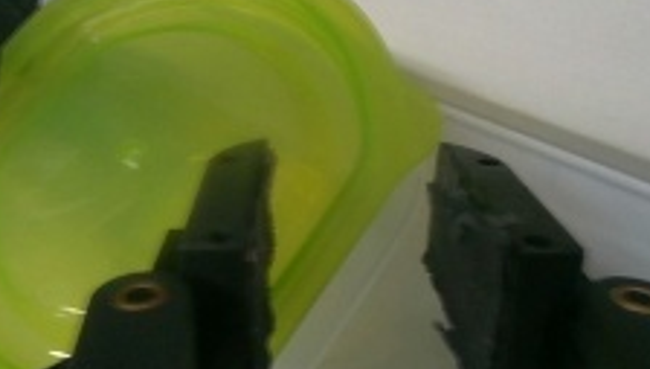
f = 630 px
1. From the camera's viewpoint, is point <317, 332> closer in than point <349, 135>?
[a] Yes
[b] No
[b]
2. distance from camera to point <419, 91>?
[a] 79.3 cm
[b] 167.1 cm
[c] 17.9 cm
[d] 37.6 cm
[c]
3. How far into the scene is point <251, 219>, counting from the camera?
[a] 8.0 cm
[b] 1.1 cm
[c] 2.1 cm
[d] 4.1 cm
[a]
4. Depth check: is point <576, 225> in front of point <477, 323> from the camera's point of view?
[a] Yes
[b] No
[b]
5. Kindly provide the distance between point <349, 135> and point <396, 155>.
0.8 cm
